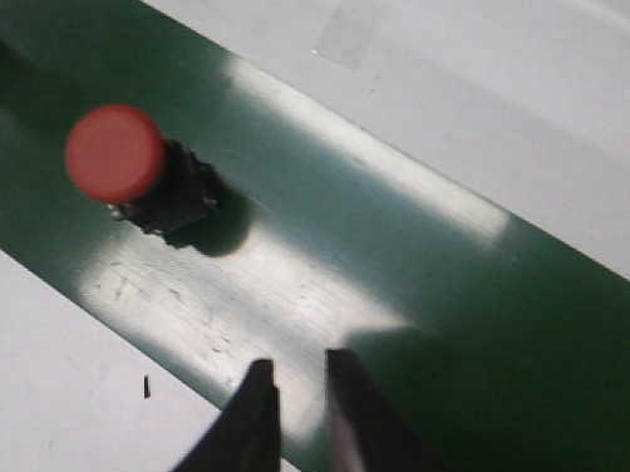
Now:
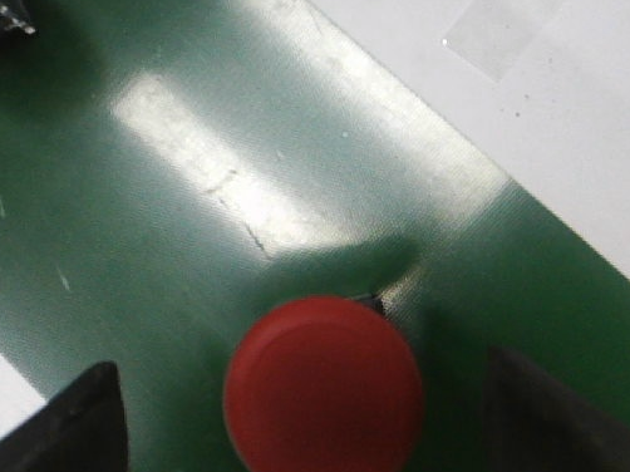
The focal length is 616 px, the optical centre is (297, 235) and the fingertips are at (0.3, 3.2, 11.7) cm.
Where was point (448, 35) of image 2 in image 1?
[316, 47]
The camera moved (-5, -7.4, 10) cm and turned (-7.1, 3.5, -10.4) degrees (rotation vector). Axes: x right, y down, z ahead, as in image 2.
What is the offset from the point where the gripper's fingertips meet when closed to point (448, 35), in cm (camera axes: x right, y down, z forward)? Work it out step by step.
Match in image 1: (316, 47)
Lens distortion: small
With the camera's turn undone = (316, 47) rotated by (7.1, -3.5, 10.4) degrees = (321, -36)
Parallax in x = 321 - 448 = -127 px
Pixels from centre = 321 - 297 = 24 px
Depth = (focal length * move right - pixels from centre * move ahead) / parallax = (616 * (-5) - 24 * 10) / (-127) = (-3080 - 240) / (-127) = -3320 / (-127) = 26.1 cm
Right of the camera = (x - centre x) * depth / focal length = (448 - 297) * 26.1 / 616 = 6.4 cm
Down from the camera = (y - centre y) * depth / focal length = (35 - 235) * 26.1 / 616 = -8.5 cm
Offset = (right, down, depth) - fingertips = (6.4, -8.5, 26.1) - (0.3, 3.2, 11.7) = (6.1, -11.7, 14.4) cm
Between the fingers? no
